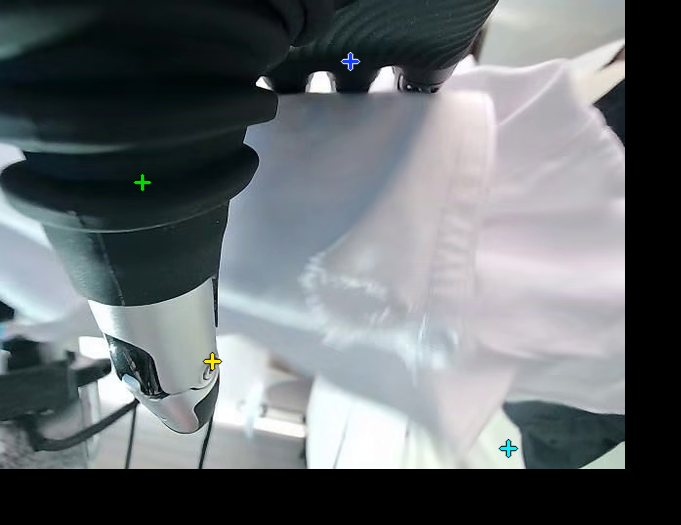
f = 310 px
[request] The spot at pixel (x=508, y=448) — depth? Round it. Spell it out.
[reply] Forty-four centimetres
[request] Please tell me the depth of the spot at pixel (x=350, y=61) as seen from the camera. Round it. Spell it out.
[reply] Eight centimetres
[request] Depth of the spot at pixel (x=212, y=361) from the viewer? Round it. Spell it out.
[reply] Fifteen centimetres
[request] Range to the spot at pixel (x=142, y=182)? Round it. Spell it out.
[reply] Five centimetres
